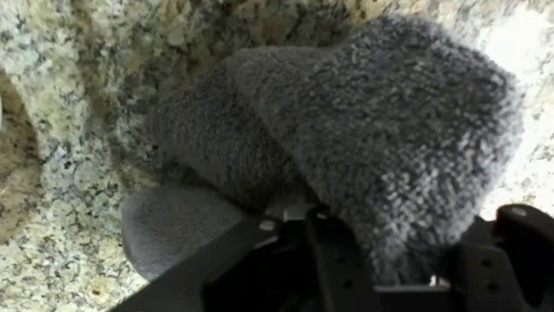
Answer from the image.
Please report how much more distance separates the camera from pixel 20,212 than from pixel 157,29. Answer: The gap is 53 millimeters.
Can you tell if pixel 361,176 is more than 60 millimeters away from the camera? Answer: Yes.
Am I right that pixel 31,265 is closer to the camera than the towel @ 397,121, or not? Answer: No.
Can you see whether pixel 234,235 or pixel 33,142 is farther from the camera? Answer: Pixel 33,142 is further away.
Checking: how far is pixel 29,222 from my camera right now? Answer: Roughly 300 millimeters.
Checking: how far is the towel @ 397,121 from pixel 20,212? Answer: Just about 288 millimeters.
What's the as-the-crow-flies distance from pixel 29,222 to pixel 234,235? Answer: About 252 millimeters, straight-line.
